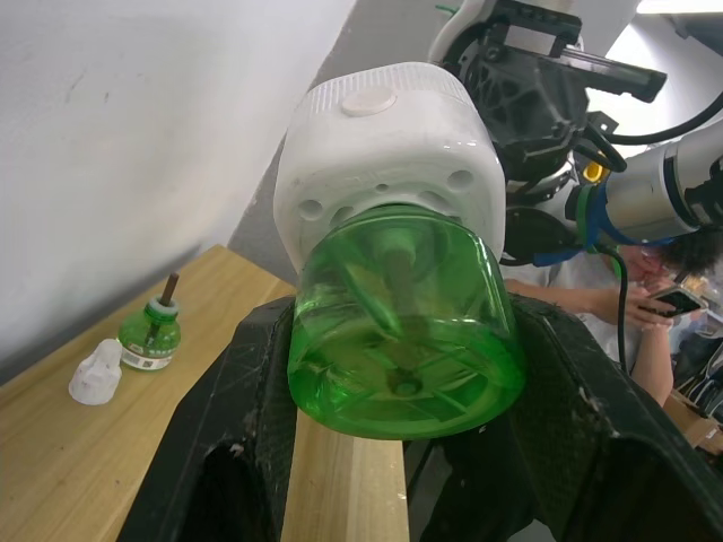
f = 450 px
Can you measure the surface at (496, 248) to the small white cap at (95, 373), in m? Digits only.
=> 0.265
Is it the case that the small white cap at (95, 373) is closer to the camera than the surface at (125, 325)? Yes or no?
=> Yes.
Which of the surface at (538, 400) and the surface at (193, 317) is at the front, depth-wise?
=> surface at (538, 400)
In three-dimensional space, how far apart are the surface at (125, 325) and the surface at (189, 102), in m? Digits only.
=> 0.179
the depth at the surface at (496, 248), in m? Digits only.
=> 0.109
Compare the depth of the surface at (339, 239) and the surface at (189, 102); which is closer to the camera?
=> surface at (339, 239)
